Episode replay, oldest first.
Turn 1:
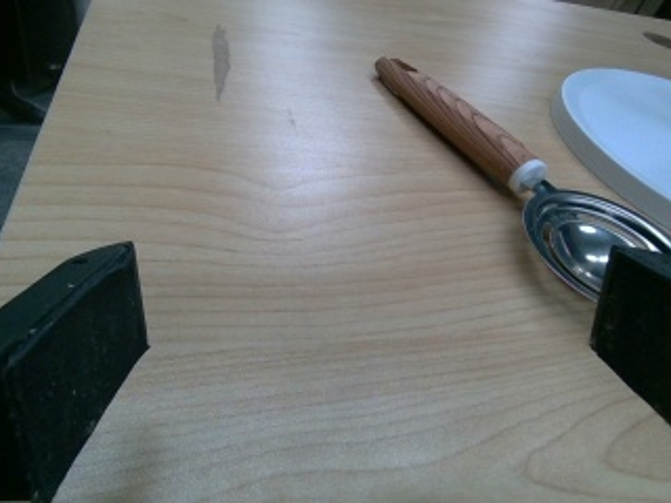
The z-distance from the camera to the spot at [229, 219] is 166 millimeters.
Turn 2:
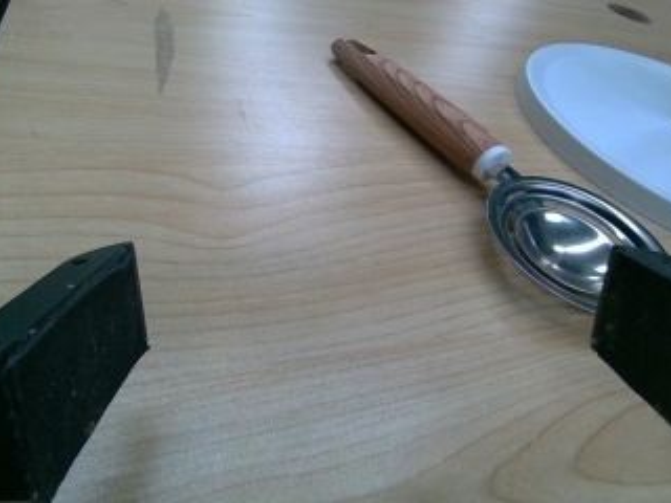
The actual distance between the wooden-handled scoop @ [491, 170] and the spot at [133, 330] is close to 159 millimeters.
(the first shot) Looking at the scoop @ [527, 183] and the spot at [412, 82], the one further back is the spot at [412, 82].
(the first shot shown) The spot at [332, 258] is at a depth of 164 millimeters.
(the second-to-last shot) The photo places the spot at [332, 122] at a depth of 228 millimeters.
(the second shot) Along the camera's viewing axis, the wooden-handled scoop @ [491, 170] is 195 millimeters out.
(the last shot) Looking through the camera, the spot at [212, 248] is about 150 millimeters away.
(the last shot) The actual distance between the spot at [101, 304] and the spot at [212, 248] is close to 76 millimeters.
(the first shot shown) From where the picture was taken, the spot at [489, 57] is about 343 millimeters away.
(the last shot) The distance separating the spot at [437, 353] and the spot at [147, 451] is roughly 85 millimeters.
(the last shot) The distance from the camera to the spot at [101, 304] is 74 millimeters.
